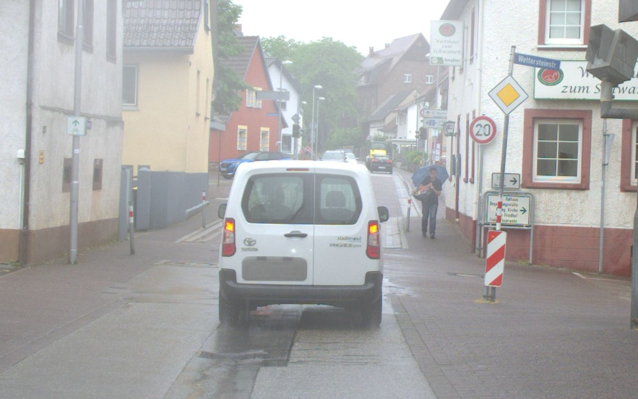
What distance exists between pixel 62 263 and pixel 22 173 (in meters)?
1.68

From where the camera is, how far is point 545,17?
31323 mm

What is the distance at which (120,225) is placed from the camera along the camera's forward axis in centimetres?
2980

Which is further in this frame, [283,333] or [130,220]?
[130,220]

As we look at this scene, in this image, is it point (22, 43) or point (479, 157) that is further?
point (479, 157)

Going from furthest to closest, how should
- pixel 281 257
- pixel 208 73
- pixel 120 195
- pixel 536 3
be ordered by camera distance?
pixel 208 73, pixel 536 3, pixel 120 195, pixel 281 257

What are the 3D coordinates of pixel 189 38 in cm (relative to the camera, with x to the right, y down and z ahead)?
(-338, -415, 3961)

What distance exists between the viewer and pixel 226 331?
1590 cm

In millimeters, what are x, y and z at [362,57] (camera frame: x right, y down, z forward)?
(598, -1956, 21061)

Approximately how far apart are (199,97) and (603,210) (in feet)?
42.0

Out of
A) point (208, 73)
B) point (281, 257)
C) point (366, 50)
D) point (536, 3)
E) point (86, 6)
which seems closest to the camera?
point (281, 257)

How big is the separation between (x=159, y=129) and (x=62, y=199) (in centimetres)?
1514

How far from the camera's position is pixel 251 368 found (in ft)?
51.6

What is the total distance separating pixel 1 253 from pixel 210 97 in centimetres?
1918

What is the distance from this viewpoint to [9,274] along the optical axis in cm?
2226

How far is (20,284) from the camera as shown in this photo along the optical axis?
20.4 m

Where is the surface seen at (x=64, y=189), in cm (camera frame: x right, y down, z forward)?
(-416, -16, 2480)

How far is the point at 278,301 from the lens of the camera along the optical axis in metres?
15.7

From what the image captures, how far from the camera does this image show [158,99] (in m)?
39.8

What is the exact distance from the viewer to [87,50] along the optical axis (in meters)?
26.1

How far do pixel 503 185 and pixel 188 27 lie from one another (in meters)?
12.0

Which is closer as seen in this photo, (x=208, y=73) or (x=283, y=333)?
(x=283, y=333)

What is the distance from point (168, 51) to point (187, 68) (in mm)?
720
